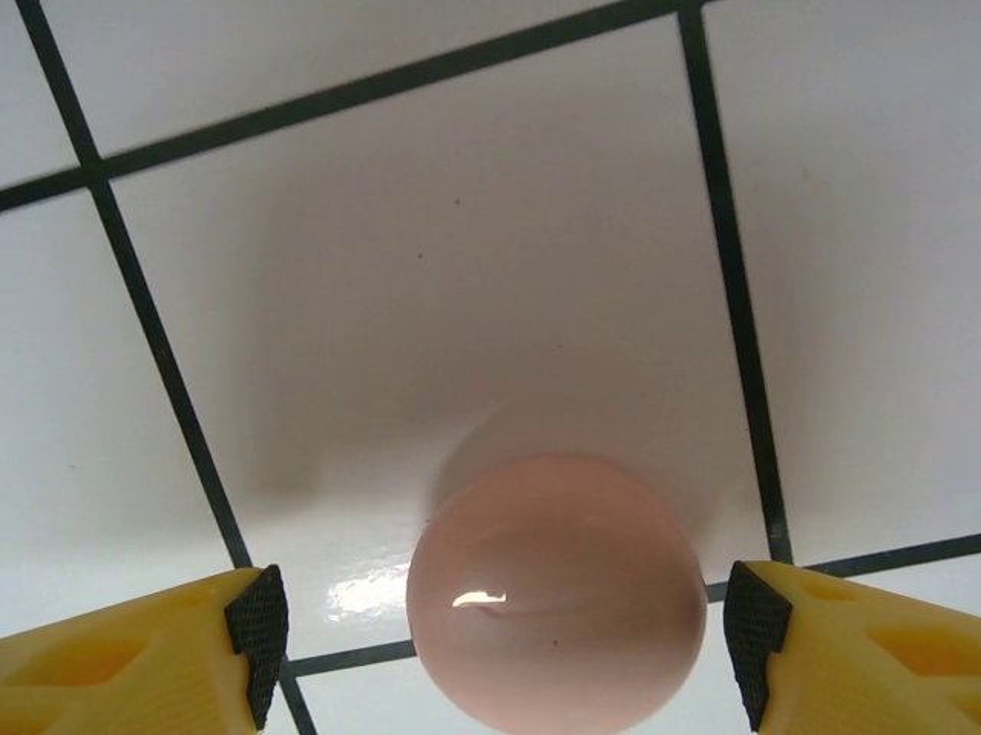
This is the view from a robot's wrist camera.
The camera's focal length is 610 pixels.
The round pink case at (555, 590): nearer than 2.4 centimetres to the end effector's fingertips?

yes

